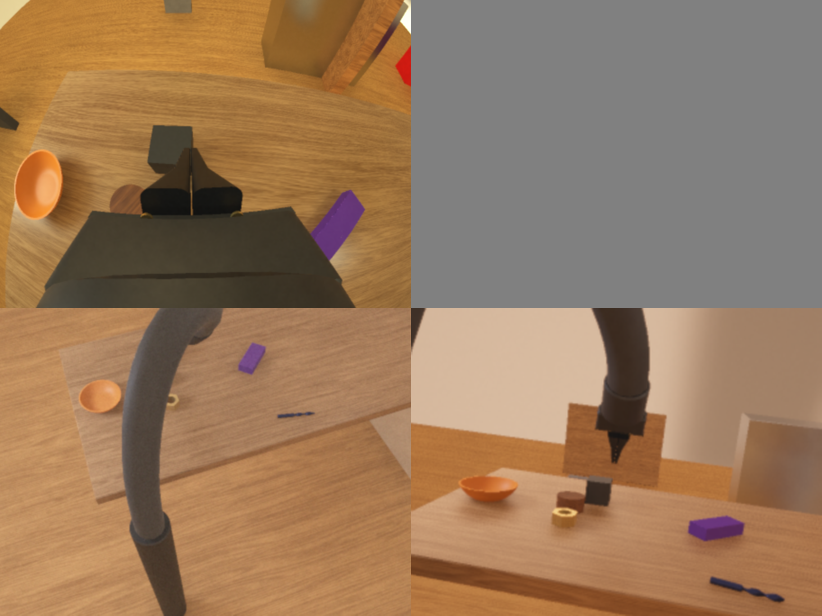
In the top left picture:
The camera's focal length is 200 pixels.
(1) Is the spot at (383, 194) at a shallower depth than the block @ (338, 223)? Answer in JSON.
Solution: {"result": false}
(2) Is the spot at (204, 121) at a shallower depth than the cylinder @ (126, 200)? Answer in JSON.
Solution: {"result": false}
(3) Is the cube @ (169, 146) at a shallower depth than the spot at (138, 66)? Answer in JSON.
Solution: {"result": true}
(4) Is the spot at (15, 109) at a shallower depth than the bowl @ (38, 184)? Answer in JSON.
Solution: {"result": false}
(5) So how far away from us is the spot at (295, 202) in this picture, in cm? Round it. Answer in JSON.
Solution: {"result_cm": 24}
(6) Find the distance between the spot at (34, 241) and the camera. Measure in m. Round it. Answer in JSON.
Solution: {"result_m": 0.20}
